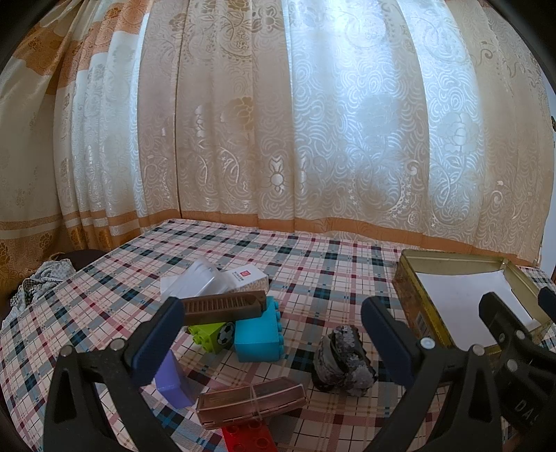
Checking the point at x=442, y=326 against the point at x=111, y=122, the farther from the camera turns out to be the point at x=111, y=122.
The photo places the point at x=287, y=256 at a depth of 37 cm.
The estimated distance from the point at x=221, y=281 to the point at x=442, y=326 is 23 cm.
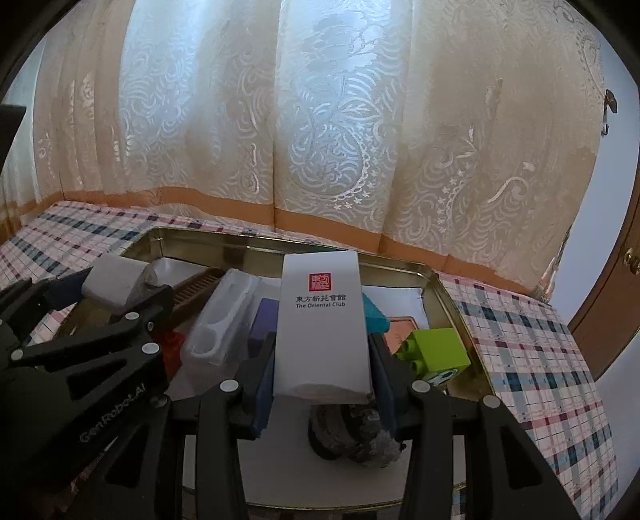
Checking the point at x=434, y=404 against the point at x=309, y=171, the farther from the camera turns out to be the point at x=309, y=171.
The photo places the point at x=158, y=319 at a depth of 11 cm.
The estimated distance from the point at x=517, y=265 to the point at x=309, y=171 is 34 cm.
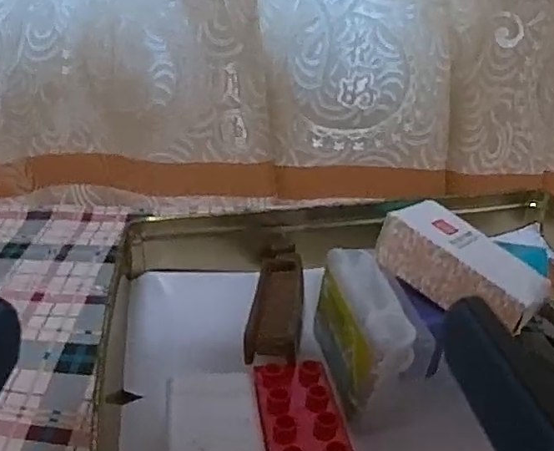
The photo places the point at x=158, y=230 at a depth of 29 cm.
The estimated distance from the point at x=158, y=230 to the point at x=299, y=53 is 18 cm.
